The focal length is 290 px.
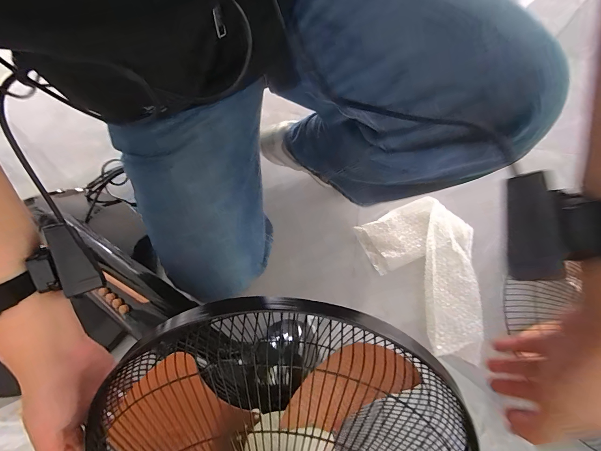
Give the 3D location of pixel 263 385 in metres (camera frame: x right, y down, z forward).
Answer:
(-0.044, 0.190, 0.349)

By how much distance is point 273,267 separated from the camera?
66.8 cm

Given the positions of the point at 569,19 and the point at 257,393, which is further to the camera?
the point at 257,393

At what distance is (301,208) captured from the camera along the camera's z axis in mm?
701

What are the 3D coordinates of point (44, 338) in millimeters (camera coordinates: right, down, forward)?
(-241, 107, 277)

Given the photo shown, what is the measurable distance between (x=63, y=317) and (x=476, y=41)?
0.463m

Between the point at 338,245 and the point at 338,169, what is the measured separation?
0.747ft

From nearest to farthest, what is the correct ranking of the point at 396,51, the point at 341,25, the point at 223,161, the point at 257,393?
the point at 396,51, the point at 341,25, the point at 257,393, the point at 223,161

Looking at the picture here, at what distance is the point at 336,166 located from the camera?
48.3 cm

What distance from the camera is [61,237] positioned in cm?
27.9

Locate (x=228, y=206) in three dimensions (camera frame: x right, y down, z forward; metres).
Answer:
(-0.108, -0.028, 0.439)

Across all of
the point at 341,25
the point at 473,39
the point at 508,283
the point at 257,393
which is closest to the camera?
the point at 473,39

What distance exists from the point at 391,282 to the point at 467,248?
0.652 ft

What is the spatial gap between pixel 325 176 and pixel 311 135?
0.081 m

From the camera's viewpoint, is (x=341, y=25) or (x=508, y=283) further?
(x=508, y=283)

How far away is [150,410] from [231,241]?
0.234 metres

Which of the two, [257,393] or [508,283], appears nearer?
[257,393]

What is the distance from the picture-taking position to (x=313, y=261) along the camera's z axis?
0.669m

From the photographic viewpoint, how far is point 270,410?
337 mm

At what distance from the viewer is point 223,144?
404mm

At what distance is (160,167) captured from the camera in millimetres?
393

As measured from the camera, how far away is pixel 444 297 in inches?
23.11

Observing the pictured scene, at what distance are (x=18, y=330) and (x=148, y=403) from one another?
153 mm
